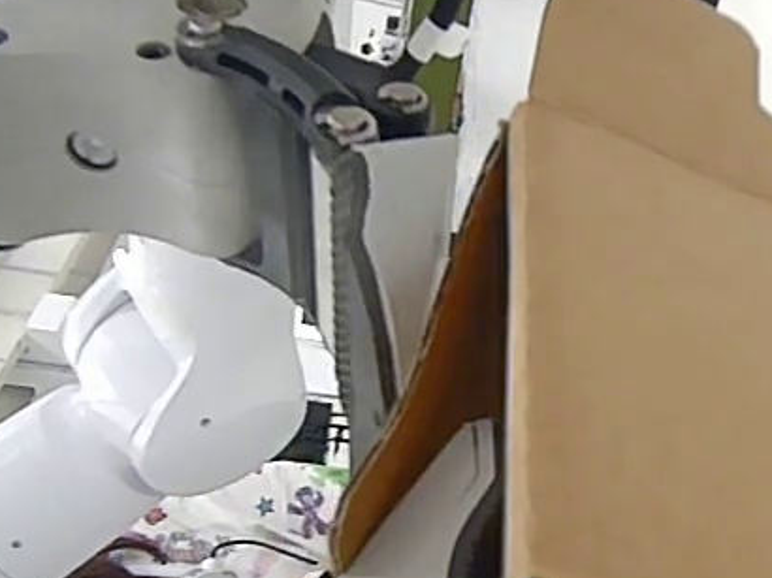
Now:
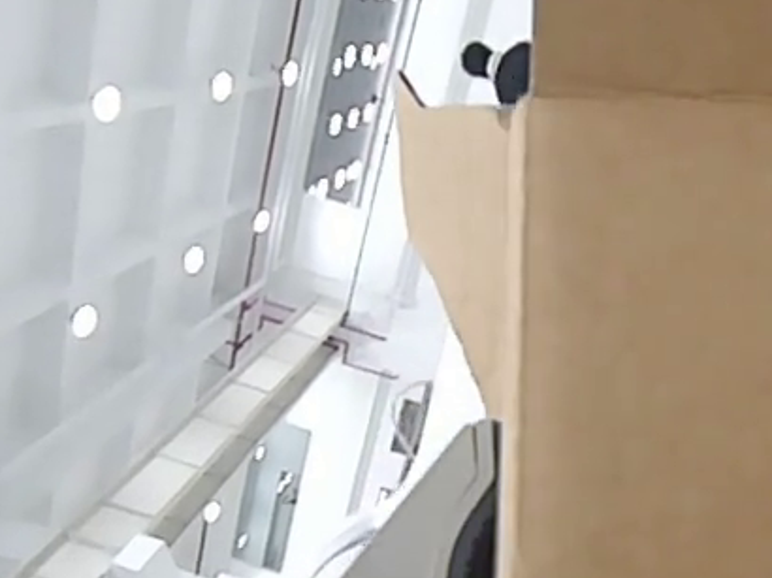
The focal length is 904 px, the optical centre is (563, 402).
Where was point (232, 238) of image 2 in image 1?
out of view
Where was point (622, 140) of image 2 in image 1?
moved
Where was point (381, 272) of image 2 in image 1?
out of view
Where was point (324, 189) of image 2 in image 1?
out of view
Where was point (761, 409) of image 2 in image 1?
moved
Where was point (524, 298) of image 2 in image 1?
moved
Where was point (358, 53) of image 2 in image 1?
out of view
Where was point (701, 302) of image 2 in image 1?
moved
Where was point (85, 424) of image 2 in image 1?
out of view
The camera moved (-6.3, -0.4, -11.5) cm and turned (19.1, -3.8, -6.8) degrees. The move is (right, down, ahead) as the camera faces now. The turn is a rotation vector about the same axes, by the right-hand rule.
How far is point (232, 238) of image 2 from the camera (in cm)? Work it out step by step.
In image 1: out of view, so can't triangulate
Depth by eye ≈ 694.7 cm
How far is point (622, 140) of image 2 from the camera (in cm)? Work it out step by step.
In image 1: it moved, so can't triangulate
Depth by eye ≈ 10.7 cm
